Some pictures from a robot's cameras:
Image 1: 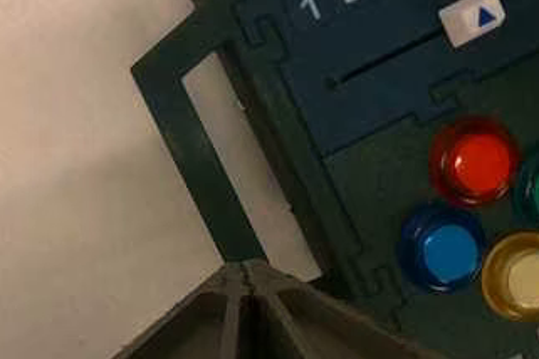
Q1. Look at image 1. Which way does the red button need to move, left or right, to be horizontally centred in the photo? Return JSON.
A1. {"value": "left"}

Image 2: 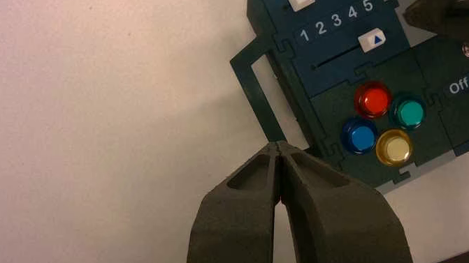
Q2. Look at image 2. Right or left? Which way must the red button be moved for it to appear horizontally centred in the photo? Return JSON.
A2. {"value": "left"}

